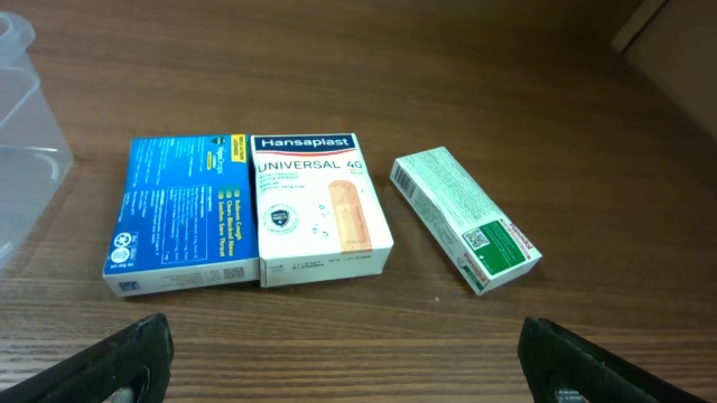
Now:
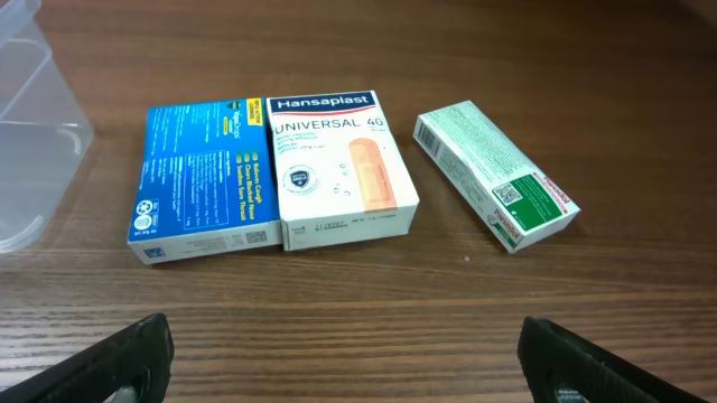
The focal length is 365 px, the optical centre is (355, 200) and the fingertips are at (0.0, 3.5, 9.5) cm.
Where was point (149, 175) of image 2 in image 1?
[129, 207]
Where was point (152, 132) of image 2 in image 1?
[135, 163]
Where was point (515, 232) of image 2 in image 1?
[482, 276]
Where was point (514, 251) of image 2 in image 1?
[481, 293]
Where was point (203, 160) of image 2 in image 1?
[185, 194]
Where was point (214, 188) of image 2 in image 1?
[195, 223]
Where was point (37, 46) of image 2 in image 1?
[27, 75]
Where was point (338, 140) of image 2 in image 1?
[319, 181]
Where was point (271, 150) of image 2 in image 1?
[253, 188]
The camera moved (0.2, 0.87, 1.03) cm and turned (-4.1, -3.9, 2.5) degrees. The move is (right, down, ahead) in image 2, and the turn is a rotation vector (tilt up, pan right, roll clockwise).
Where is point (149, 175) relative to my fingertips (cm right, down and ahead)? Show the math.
Same point in image 1: (129, 207)
Lens distortion: small
Corrected for the turn = (129, 207) rotated by (4.1, 3.9, -2.5) degrees = (162, 190)
Disparity in y = 190 - 175 = 15 px
Pixels from centre = 190 - 200 = -10 px
Depth = (focal length × move down - pixels from centre × move ahead) / disparity = (365 × 0.87 - (-10) × 1.03) / 15 = (317.55 - (-10.3)) / 15 = 327.85 / 15 = 21.9 cm
Right of the camera = (x - centre x) × depth / focal length = (149 - 355) × 21.9 / 365 = -12.4 cm
Down from the camera = (y - centre y) × depth / focal length = (175 - 200) × 21.9 / 365 = -1.5 cm
From the fingertips = (right, down, depth) - fingertips = (-12.4, -1.5, 21.9) - (0.0, 3.5, 9.5) = (-12.4, -5.0, 12.4) cm
Is that point where the fingertips would close? no
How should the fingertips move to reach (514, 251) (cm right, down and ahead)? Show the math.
Same point in image 1: (481, 293)
Lens distortion: small
Corrected for the turn = (481, 293) rotated by (4.1, 3.9, -2.5) degrees = (511, 262)
Disparity in y = 262 - 251 = 11 px
Pixels from centre = 262 - 200 = 62 px
Depth = (focal length × move down - pixels from centre × move ahead) / disparity = (365 × 0.87 - 62 × 1.03) / 11 = (317.55 - 63.86) / 11 = 253.69 / 11 = 23.1 cm
Right of the camera ≈ 10.2 cm
Down from the camera ≈ 3.3 cm
From the fingertips = (right, down, depth) - fingertips = (10.2, 3.3, 23.1) - (0.0, 3.5, 9.5) = (10.2, -0.2, 13.6) cm
Is that point where the fingertips would close? no
